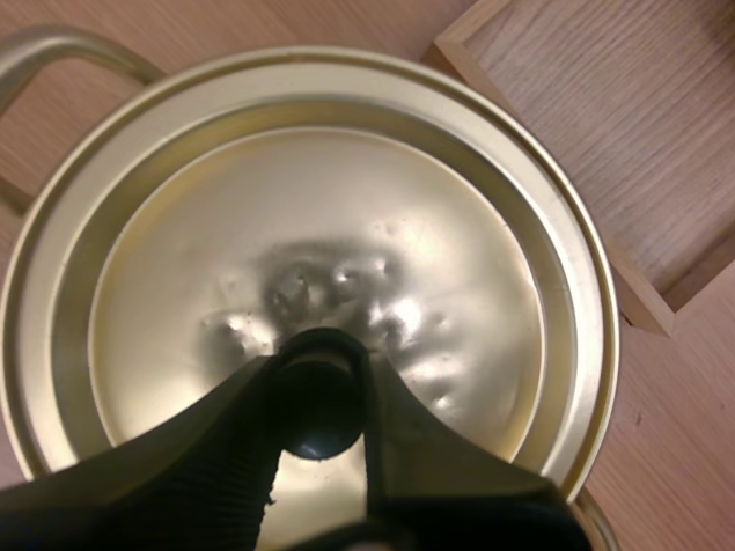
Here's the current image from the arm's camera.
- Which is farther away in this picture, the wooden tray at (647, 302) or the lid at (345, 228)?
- The wooden tray
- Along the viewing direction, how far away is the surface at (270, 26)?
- 7.2 in
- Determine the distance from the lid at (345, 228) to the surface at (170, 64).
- 4.3 in
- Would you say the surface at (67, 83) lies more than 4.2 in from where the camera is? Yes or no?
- Yes
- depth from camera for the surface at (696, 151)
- 7.9 in
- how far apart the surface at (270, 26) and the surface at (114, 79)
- 2.6 in
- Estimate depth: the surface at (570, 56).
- 7.4 in
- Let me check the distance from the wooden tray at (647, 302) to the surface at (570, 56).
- 4.4 in
